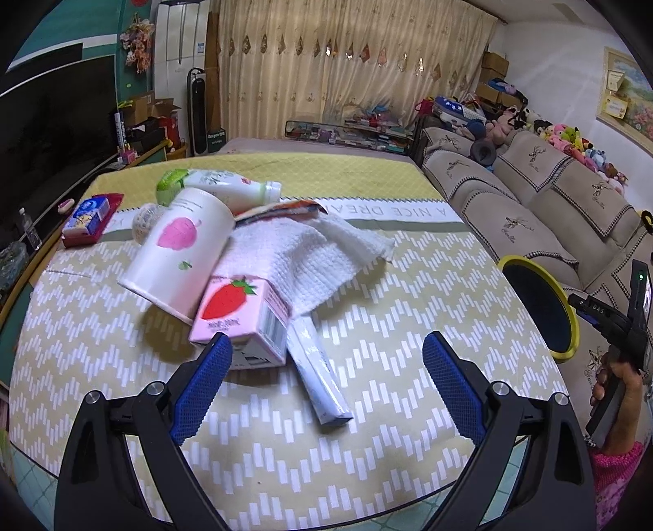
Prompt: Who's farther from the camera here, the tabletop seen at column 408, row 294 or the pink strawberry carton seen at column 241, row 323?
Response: tabletop

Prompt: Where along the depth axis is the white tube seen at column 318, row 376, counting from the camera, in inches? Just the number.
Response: 5.4

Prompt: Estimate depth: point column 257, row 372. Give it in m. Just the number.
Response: 0.161

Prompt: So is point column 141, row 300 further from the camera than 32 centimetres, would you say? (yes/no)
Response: no

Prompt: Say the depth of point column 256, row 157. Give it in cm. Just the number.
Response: 36.5

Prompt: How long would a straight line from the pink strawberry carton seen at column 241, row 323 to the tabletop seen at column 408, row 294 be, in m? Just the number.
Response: 0.162

